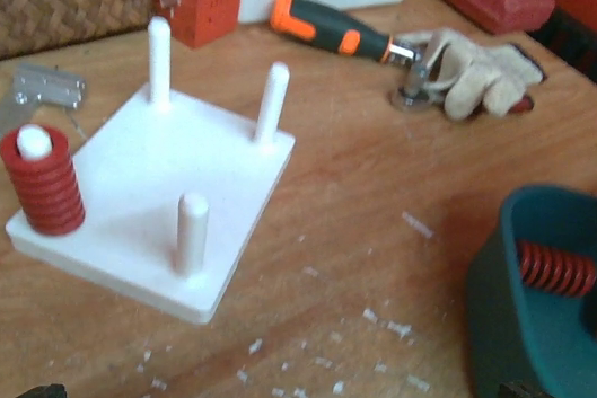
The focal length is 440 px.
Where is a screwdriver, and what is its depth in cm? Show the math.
Location: (313, 23)
Edges: (337, 53), (352, 17)
Apparent size = sqrt((352 - 337)^2 + (53 - 17)^2) = 39 px
Real size: about 3.5 cm
Depth = focal length * real size / apparent size = 440 * 3.5 / 39 = 39.5 cm
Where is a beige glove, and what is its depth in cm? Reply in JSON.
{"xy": [489, 76], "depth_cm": 38.7}
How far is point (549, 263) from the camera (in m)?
0.28
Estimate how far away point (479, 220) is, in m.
0.34
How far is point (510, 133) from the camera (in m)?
0.42
